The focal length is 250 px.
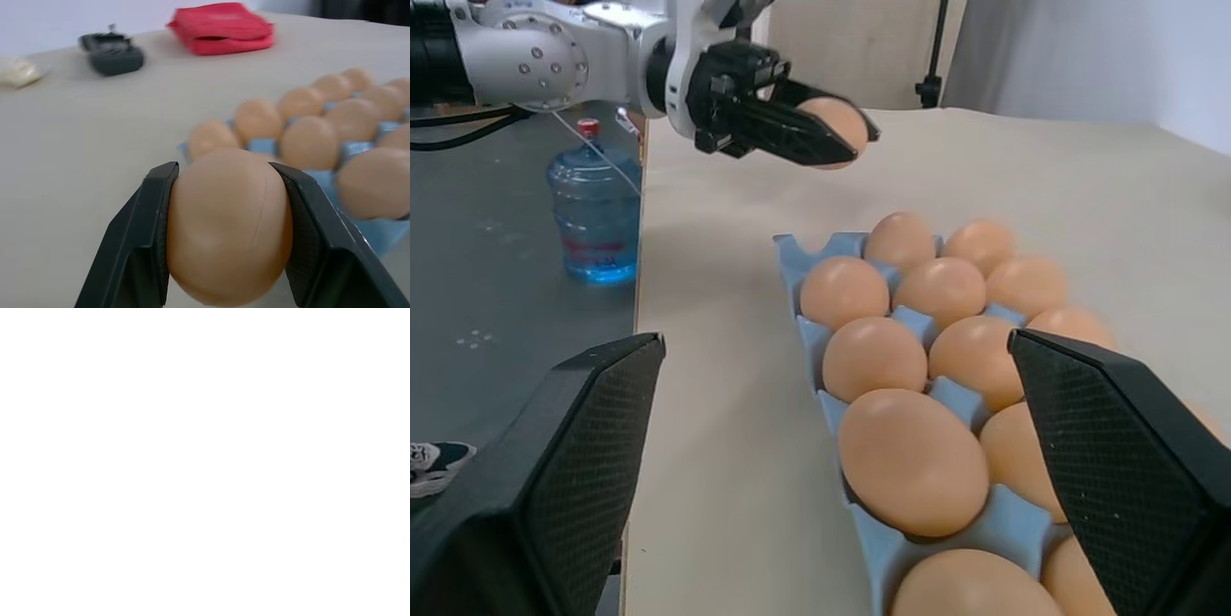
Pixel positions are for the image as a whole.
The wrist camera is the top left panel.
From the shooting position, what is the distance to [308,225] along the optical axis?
0.063 meters

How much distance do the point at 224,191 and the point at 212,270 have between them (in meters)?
0.021

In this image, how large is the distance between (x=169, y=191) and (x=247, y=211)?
0.96 inches

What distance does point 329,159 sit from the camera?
15.4cm

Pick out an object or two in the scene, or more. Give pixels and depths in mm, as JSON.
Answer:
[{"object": "egg", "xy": [228, 224], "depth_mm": 67}]

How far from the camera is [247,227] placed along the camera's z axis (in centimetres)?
6.6

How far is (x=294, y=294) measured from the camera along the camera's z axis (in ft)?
0.228

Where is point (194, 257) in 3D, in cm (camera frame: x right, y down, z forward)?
(-0.3, 2.7, 6.6)

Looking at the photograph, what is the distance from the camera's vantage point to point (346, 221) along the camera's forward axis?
0.205ft

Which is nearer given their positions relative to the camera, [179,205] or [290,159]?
[179,205]

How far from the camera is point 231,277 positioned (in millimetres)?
64

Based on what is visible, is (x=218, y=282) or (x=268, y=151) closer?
(x=218, y=282)

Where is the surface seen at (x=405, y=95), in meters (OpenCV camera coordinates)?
(0.159, -0.047, 0.197)

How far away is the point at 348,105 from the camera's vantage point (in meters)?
0.177

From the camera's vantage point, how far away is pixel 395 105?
18.5cm

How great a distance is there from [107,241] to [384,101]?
0.210 metres
